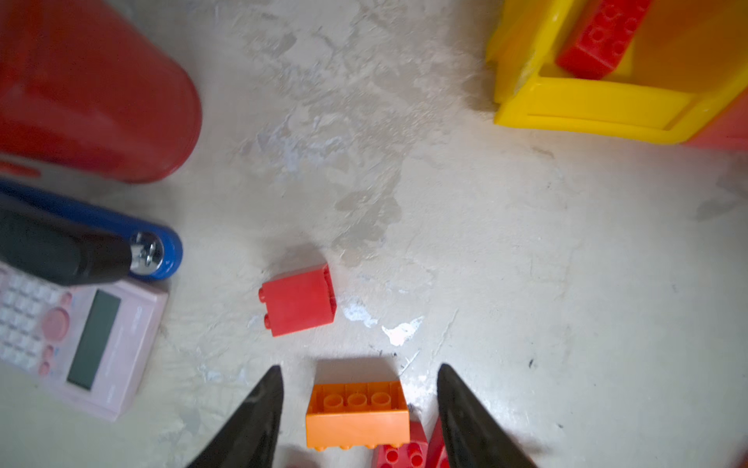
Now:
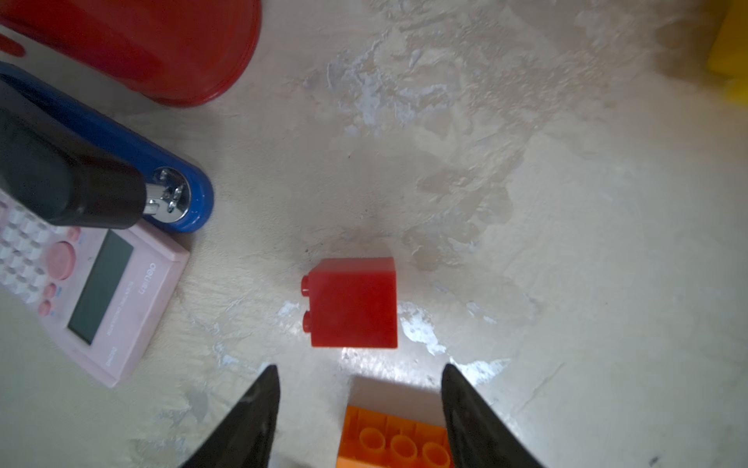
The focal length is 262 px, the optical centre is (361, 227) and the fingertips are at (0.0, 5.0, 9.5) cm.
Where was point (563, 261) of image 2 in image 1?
[441, 238]
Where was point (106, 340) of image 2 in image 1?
[104, 381]
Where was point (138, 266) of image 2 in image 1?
[127, 312]
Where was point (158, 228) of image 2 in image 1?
[139, 280]
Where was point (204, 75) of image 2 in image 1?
[162, 157]
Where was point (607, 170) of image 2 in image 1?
[454, 173]
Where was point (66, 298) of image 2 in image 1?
[63, 356]
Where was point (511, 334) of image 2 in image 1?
[419, 298]
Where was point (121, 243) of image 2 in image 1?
[109, 298]
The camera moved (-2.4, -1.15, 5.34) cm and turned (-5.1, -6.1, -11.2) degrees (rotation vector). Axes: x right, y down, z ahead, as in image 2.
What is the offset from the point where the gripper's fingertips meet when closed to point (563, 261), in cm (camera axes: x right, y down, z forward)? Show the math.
In image 1: (441, 238)
Lens distortion: small
Without the rotation = (441, 238) rotated by (5.1, 6.1, 11.2) degrees = (471, 233)
Disparity in x = 471 − 563 = -92 px
Pixels from centre = 471 − 361 = 110 px
Depth = (focal length × move right − pixels from centre × move ahead) ÷ disparity = (262 × (-2.4) − 110 × 5.34) ÷ (-92) = (-628.8 − 587.4) ÷ (-92) = -1216.2 ÷ (-92) = 13.2 cm
Right of the camera = (x − centre x) × depth ÷ focal length = (563 − 361) × 13.2 ÷ 262 = 10.2 cm
Down from the camera = (y − centre y) × depth ÷ focal length = (261 − 227) × 13.2 ÷ 262 = 1.7 cm
From the fingertips = (right, down, depth) − fingertips = (10.2, 1.7, 13.2) − (0.0, 5.0, 9.5) = (10.2, -3.3, 3.7) cm
Between the fingers? no
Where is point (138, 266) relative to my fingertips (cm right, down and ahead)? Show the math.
In image 1: (127, 312)
Lens distortion: small
Without the rotation = (127, 312) rotated by (5.1, 6.1, 11.2) degrees = (168, 242)
Disparity in x = 168 − 138 = 30 px
Pixels from centre = 168 − 361 = -193 px
Depth = (focal length × move right − pixels from centre × move ahead) ÷ disparity = (262 × (-2.4) − (-193) × 5.34) ÷ 30 = (-628.8 − (-1030.62)) ÷ 30 = 401.82 ÷ 30 = 13.4 cm
Right of the camera = (x − centre x) × depth ÷ focal length = (138 − 361) × 13.4 ÷ 262 = -11.4 cm
Down from the camera = (y − centre y) × depth ÷ focal length = (266 − 227) × 13.4 ÷ 262 = 2.0 cm
From the fingertips = (right, down, depth) − fingertips = (-11.4, 2.0, 13.4) − (0.0, 5.0, 9.5) = (-11.4, -3.0, 3.9) cm
Between the fingers? no
